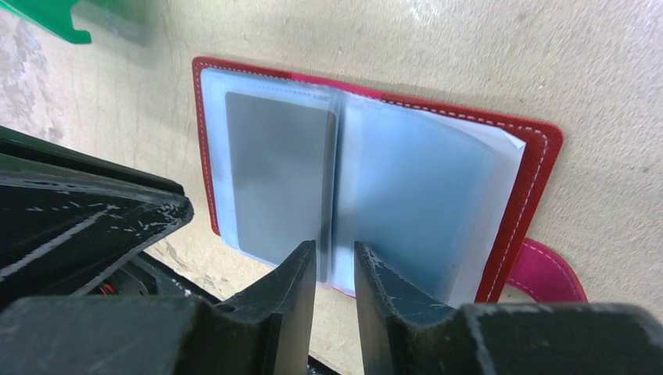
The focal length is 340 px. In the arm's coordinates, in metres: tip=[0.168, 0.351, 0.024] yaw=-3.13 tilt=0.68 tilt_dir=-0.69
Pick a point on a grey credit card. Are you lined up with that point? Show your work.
Grey credit card: pixel (281, 133)
Going straight down, the gripper lands at: (341, 244)
Error right in the image ≈ -0.024 m
Error up in the image ≈ 0.050 m
Image right, in the arm's axes = (cos(yaw), sin(yaw)) = (cos(-3.13), sin(-3.13)) = (-1.000, -0.012)
Image up, in the arm's axes = (-sin(yaw), cos(yaw)) = (0.012, -1.000)
Move = error right * image right + error up * image up = -0.024 * (-1.000, -0.012) + 0.050 * (0.012, -1.000) = (0.025, -0.050) m
Target = tip + move = (0.168, 0.351) + (0.025, -0.050) = (0.193, 0.301) m
Distance to move = sqrt(0.025^2 + (-0.050)^2) = 0.056 m
Lined up (within 0.02 m)? 0.056 >= 0.02, so no
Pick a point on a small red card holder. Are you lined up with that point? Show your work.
Small red card holder: pixel (539, 133)
Going straight down, the gripper lands at: (341, 244)
Error right in the image ≈ 0.068 m
Error up in the image ≈ 0.059 m
Image right, in the arm's axes = (cos(yaw), sin(yaw)) = (cos(-3.13), sin(-3.13)) = (-1.000, -0.012)
Image up, in the arm's axes = (-sin(yaw), cos(yaw)) = (0.012, -1.000)
Move = error right * image right + error up * image up = 0.068 * (-1.000, -0.012) + 0.059 * (0.012, -1.000) = (-0.067, -0.060) m
Target = tip + move = (0.168, 0.351) + (-0.067, -0.060) = (0.101, 0.291) m
Distance to move = sqrt((-0.067)^2 + (-0.060)^2) = 0.090 m
Lined up (within 0.02 m)? 0.090 >= 0.02, so no
